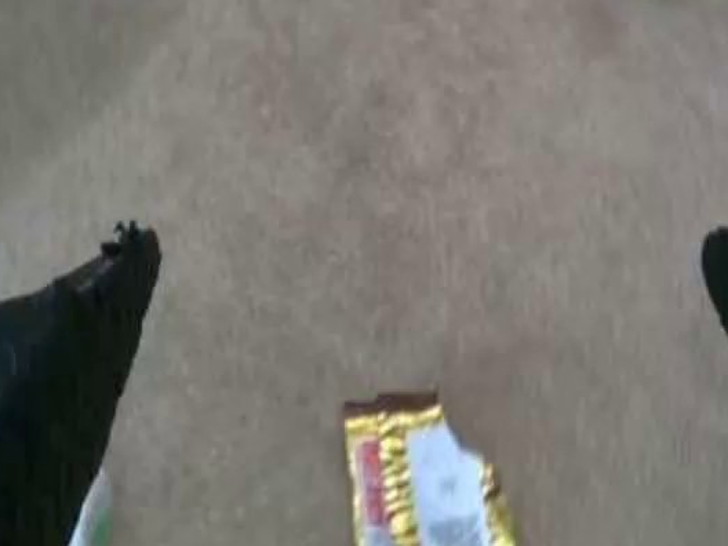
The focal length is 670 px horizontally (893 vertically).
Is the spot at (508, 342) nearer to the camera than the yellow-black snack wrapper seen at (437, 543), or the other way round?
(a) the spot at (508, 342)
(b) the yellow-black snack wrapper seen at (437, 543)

b

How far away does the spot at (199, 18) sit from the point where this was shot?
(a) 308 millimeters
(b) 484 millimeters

b

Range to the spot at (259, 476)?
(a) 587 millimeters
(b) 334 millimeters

b

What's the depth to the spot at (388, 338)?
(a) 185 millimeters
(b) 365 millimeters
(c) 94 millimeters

b

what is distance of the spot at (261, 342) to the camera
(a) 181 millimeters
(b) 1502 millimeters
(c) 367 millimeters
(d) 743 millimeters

c

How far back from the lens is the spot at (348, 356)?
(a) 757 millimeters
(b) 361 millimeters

b

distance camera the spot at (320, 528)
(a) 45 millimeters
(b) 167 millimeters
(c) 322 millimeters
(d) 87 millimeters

c

